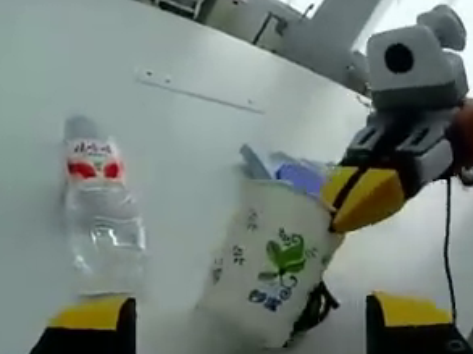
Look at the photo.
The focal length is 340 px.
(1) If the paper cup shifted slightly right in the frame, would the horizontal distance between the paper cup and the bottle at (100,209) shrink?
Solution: no
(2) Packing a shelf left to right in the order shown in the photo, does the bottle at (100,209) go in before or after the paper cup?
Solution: before
